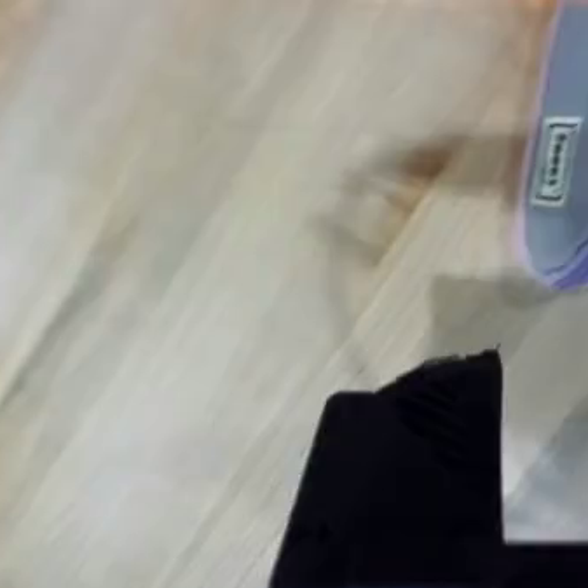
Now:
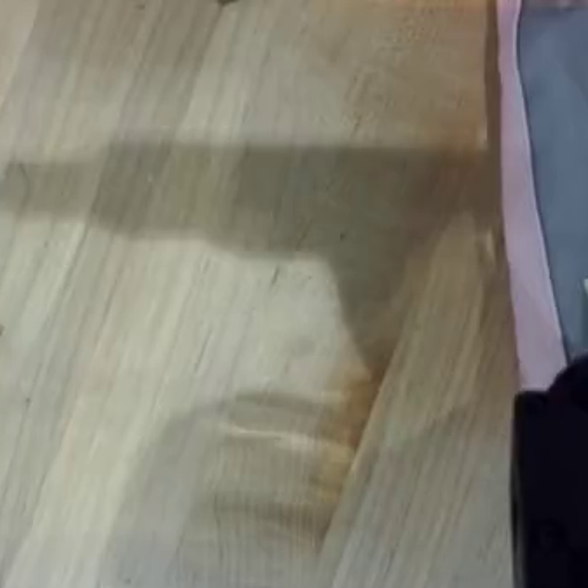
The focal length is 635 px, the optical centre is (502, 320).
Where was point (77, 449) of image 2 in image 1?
[255, 164]
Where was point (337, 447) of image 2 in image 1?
[397, 212]
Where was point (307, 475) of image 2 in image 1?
[375, 224]
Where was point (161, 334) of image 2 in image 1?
[314, 107]
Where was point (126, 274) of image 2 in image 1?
[305, 66]
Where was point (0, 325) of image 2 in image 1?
[235, 79]
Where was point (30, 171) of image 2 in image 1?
out of view
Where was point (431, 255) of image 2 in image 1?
[490, 100]
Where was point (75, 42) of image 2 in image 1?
out of view
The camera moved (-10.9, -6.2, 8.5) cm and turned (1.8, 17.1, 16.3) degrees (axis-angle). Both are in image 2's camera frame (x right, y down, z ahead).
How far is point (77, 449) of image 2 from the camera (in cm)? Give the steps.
Match in image 1: (255, 164)
Lens distortion: small
With the camera's turn undone = (255, 164) rotated by (-1.8, -17.1, -16.3) degrees = (-37, 276)
Disparity in y = 276 − 449 = -173 px
Pixels from centre = 276 − 320 = -44 px
Depth = (focal length × move down − pixels from centre × move ahead) ÷ disparity = (635 × (-6.2) − (-44) × 8.5) ÷ (-173) = (-3937 − (-374)) ÷ (-173) = -3563 ÷ (-173) = 20.6 cm
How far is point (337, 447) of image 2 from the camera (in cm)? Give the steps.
Match in image 1: (397, 212)
Lens distortion: small
With the camera's turn undone = (397, 212) rotated by (-1.8, -17.1, -16.3) degrees = (162, 288)
Disparity in x = 162 − 337 = -175 px
Pixels from centre = 162 − 502 = -340 px
Depth = (focal length × move right − pixels from centre × move ahead) ÷ disparity = (635 × (-10.9) − (-340) × 8.5) ÷ (-175) = (-6921.5 − (-2890)) ÷ (-175) = -4031.5 ÷ (-175) = 23.0 cm
